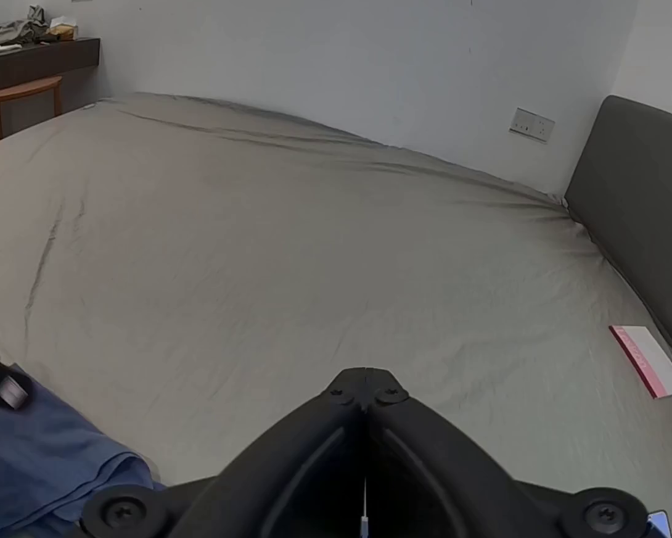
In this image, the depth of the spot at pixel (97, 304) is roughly 442 mm.
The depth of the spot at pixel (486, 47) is 1019 mm.
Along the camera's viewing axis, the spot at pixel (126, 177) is 726 mm out.
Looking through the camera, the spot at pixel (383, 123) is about 1264 mm away.
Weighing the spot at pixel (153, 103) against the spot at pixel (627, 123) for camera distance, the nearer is the spot at pixel (627, 123).
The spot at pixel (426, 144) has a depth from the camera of 1281 mm.
